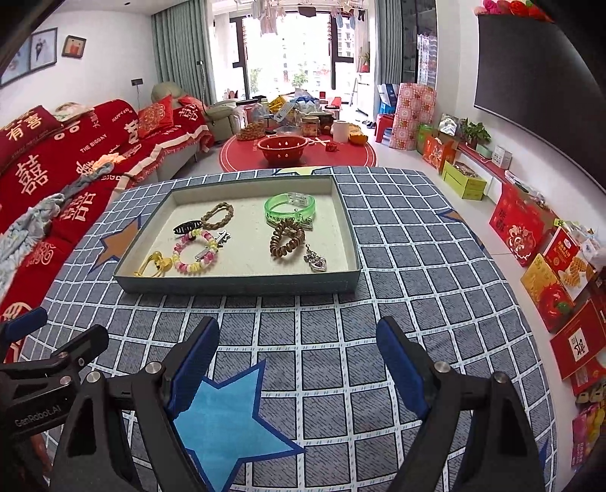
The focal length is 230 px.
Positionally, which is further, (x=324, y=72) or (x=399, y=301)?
(x=324, y=72)

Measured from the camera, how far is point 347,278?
0.219 metres

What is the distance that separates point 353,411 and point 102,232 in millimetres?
520

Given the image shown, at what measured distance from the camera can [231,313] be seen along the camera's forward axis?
0.739 ft

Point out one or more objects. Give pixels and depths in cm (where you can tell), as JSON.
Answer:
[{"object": "brown spiral hair tie", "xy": [286, 238]}, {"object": "round red rug", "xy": [335, 159], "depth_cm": 79.9}, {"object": "light-blue star", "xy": [227, 424], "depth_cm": 14.7}, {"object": "green translucent bangle", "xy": [290, 208]}, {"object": "silver heart pendant", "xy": [316, 261], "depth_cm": 26.4}]

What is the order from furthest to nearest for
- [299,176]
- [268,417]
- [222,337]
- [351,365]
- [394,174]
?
[394,174] → [299,176] → [222,337] → [351,365] → [268,417]

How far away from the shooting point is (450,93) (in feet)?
5.196

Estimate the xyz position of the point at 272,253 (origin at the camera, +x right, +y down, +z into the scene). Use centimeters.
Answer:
(-2.8, -0.6, 27.7)

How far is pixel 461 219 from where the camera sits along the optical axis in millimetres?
320

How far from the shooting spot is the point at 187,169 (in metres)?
1.951

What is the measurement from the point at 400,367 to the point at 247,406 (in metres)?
0.138

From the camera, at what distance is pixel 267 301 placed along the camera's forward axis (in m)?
0.235

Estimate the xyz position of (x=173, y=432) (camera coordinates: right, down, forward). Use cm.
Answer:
(-3.3, 4.7, 4.3)

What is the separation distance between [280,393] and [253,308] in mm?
91

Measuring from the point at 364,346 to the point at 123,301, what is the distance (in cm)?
28.6

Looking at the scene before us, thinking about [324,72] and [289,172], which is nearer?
[289,172]

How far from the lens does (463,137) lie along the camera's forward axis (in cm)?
162.5

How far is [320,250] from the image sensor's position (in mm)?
283
